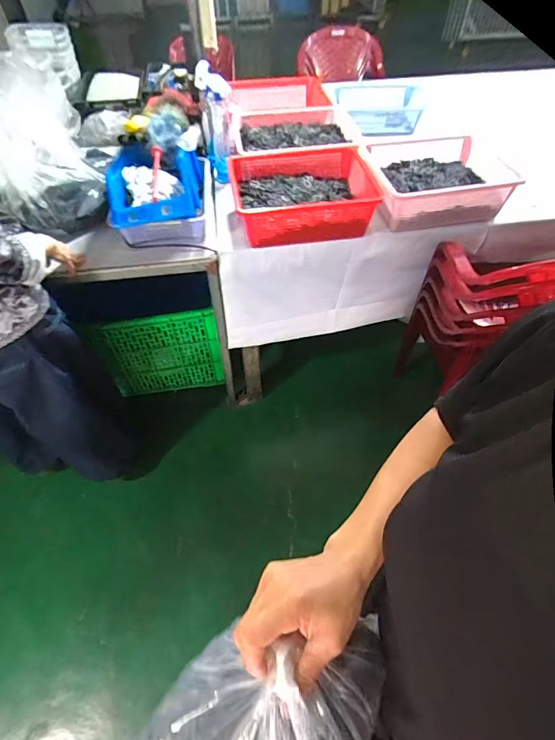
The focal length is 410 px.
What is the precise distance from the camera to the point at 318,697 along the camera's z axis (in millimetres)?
305

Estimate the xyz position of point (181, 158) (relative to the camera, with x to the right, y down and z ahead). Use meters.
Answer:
(-0.262, -0.576, 1.109)

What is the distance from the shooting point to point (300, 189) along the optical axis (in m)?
1.15

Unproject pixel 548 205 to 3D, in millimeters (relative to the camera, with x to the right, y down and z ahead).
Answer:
(743, -449, 1113)

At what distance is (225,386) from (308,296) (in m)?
0.55

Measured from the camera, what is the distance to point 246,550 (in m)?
1.32

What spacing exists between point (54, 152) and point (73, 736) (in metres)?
1.57

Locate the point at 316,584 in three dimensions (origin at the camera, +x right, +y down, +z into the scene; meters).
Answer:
(0.031, 0.169, 0.321)

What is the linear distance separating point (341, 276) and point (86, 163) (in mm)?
829

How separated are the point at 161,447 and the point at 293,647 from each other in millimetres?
1308

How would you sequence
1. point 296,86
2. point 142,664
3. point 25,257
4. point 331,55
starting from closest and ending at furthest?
1. point 25,257
2. point 142,664
3. point 296,86
4. point 331,55

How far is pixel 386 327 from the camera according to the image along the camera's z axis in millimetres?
1498

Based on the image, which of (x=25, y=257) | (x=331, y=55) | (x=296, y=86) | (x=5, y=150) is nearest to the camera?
(x=25, y=257)

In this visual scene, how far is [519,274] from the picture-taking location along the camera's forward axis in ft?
2.80

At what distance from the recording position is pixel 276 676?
29.9cm

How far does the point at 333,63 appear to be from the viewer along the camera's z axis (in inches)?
90.93

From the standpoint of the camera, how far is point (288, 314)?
50.97 inches

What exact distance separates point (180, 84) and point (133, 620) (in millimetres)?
1793

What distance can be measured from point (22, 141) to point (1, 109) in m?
0.10

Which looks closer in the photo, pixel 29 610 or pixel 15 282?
pixel 15 282

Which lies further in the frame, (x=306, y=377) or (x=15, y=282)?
(x=306, y=377)

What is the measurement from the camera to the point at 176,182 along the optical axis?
1123 millimetres

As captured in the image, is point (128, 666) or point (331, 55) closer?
point (128, 666)
